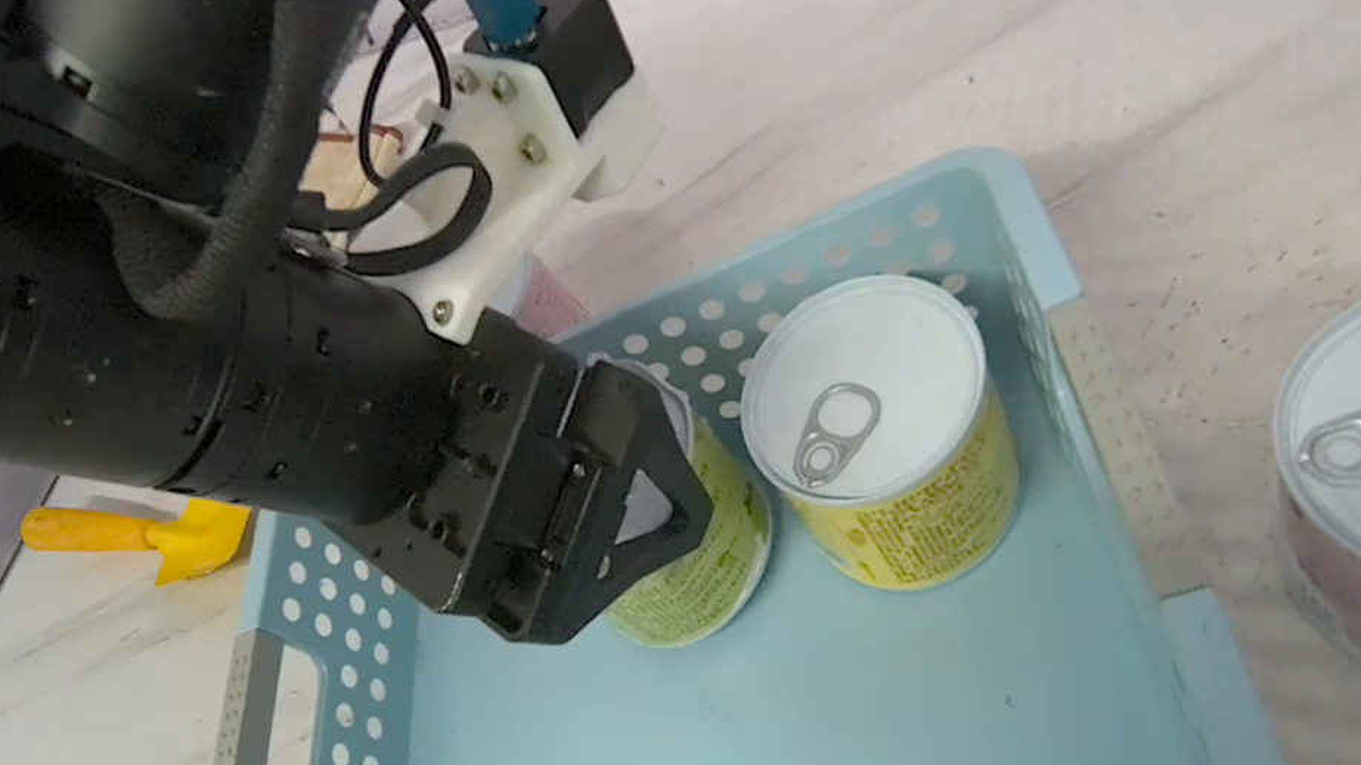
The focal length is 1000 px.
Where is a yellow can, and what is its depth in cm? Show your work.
Location: (873, 415)
Edges: (762, 473), (998, 401)
Apparent size = √((998 - 762)² + (473 - 401)²) = 247 px
Physical size ≈ 7.0 cm
Distance from the camera = focal length · physical size / apparent size = 1000 · 7.0 / 247 = 28.3 cm
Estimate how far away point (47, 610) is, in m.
0.605
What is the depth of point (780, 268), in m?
0.327
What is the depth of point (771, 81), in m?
0.490
